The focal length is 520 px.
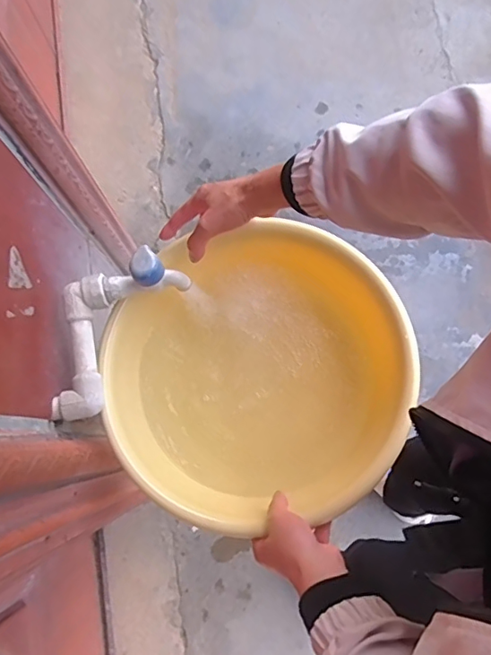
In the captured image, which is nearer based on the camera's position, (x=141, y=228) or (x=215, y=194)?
(x=215, y=194)

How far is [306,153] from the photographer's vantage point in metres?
0.472

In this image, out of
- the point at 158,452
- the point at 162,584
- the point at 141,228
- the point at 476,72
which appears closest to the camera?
the point at 158,452

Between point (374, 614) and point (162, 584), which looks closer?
point (374, 614)

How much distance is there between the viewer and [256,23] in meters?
1.577

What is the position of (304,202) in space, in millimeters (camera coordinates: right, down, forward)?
(55, -117, 485)

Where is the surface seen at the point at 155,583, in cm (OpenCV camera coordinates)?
(-21.2, 60.3, 122.5)

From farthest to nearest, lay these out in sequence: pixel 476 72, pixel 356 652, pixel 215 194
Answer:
1. pixel 476 72
2. pixel 215 194
3. pixel 356 652

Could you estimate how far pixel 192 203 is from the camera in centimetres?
60.5

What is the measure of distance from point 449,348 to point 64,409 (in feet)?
3.676

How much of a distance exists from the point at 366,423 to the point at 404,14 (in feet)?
4.803

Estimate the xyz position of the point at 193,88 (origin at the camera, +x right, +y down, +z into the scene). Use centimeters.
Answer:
(-15.3, -69.7, 151.7)

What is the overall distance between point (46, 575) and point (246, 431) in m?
0.575

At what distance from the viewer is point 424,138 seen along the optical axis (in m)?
0.367

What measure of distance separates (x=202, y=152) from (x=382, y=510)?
1.062 metres

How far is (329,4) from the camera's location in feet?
5.259

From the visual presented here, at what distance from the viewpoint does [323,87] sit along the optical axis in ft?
5.106

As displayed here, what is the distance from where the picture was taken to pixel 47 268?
631 millimetres

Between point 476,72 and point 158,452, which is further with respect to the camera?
point 476,72

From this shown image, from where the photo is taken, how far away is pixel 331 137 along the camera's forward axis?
0.445m

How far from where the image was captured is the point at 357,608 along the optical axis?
44.8 cm

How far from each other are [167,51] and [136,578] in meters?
1.440

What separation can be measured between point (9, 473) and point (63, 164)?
0.440 meters
